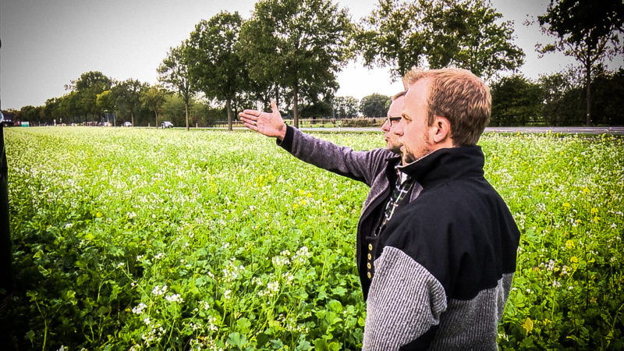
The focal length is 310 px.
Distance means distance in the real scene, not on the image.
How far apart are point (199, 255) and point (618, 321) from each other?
4.36m

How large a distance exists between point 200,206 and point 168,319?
3214 mm

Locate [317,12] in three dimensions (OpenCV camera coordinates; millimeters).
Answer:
(656, -18229, 34969)

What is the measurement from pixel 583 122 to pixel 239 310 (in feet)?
199

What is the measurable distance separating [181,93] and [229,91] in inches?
617

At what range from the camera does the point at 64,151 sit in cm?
1487

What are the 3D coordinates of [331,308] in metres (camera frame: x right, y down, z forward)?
(0.18, 1.22, 2.87)

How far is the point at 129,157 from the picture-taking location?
12.3m

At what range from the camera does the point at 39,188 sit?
21.3ft

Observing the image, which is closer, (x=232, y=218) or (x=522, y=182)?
(x=232, y=218)

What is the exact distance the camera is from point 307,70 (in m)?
35.0

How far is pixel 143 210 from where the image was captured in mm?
5273

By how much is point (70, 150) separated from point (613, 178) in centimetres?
2108

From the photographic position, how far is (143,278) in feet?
10.9

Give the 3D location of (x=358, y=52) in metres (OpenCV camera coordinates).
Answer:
(4.79, -12.67, 32.19)

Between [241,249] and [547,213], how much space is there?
5.20 meters

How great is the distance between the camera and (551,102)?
52.8m

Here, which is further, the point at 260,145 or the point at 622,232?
the point at 260,145

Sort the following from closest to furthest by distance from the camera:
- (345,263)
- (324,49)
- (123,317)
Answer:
(123,317), (345,263), (324,49)

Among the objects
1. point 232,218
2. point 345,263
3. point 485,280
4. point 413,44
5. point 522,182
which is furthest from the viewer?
point 413,44

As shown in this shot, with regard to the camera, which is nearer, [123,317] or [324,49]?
[123,317]

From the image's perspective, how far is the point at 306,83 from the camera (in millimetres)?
40438

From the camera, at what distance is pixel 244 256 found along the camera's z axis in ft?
13.0
